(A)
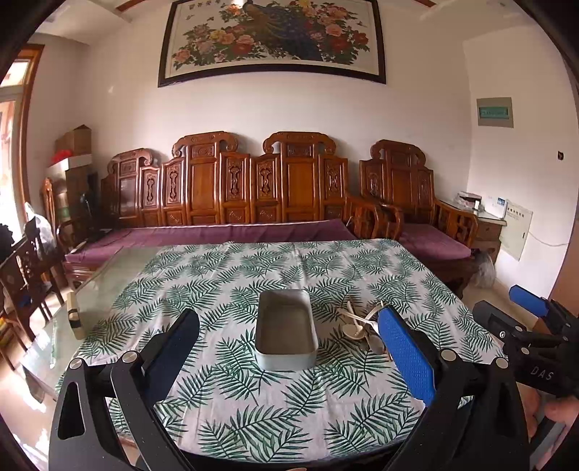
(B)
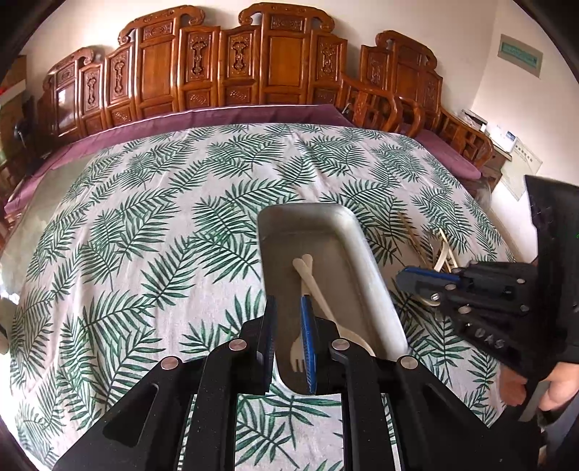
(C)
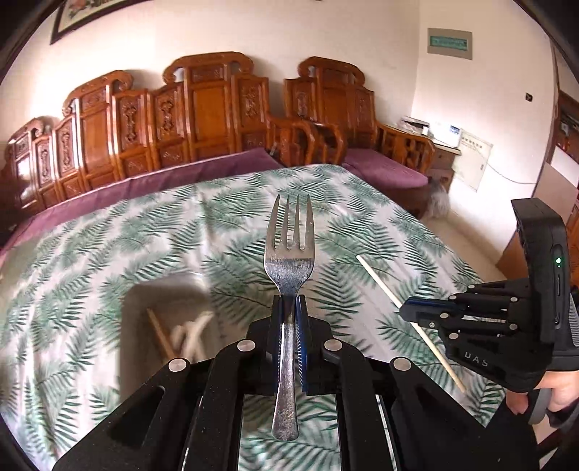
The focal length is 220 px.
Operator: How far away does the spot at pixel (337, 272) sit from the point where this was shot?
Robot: 35.9 cm.
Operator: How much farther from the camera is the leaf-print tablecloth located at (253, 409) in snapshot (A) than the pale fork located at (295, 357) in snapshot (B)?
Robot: 10.9 cm.
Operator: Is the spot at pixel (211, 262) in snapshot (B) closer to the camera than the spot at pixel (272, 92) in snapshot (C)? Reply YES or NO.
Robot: YES.
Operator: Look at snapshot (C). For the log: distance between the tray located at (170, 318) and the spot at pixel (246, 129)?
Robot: 116.3 cm.
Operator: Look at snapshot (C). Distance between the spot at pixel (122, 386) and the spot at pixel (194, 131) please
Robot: 123.1 cm.
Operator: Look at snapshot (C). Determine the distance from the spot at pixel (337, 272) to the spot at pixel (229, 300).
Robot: 17.8 cm.
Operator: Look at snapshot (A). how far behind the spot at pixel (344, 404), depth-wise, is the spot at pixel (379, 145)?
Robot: 117.5 cm.
